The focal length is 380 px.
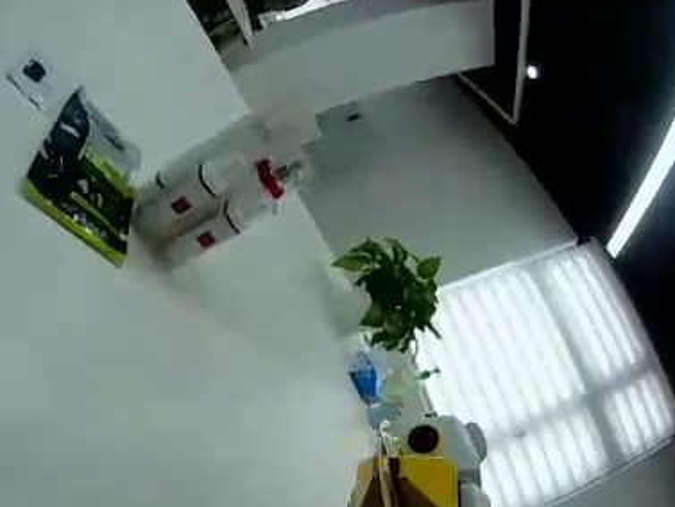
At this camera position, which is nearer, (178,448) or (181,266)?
(178,448)

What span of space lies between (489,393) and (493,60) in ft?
8.744

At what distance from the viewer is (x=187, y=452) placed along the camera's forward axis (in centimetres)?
24.7

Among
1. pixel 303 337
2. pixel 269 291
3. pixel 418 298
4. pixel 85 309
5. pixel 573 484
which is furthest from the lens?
pixel 573 484

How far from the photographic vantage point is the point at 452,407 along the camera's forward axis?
7.287 feet

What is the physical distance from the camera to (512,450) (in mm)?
1970

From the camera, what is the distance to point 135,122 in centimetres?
38.0

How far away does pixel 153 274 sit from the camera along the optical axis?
32.0cm

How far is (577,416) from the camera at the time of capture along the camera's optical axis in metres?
1.952

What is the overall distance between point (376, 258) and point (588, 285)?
2061 millimetres

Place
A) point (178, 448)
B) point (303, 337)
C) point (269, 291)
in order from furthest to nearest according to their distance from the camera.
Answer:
point (303, 337) > point (269, 291) > point (178, 448)

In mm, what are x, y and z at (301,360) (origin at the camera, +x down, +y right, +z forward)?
(186, -65, 643)

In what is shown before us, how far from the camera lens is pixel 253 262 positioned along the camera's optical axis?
0.622 m

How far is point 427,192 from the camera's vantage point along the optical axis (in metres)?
3.024

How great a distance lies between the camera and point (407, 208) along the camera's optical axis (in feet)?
9.801

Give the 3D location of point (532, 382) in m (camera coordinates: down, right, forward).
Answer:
(0.812, 1.290, 2.155)

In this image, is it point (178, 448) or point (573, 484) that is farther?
point (573, 484)

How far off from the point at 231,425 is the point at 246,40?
2.354 meters

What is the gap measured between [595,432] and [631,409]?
342 mm

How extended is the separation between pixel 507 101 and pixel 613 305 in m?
2.063

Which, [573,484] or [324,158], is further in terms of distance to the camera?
[324,158]

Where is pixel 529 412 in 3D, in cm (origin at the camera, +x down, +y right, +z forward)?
(99.3, 124.1, 206.2)

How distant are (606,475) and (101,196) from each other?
2.806 meters
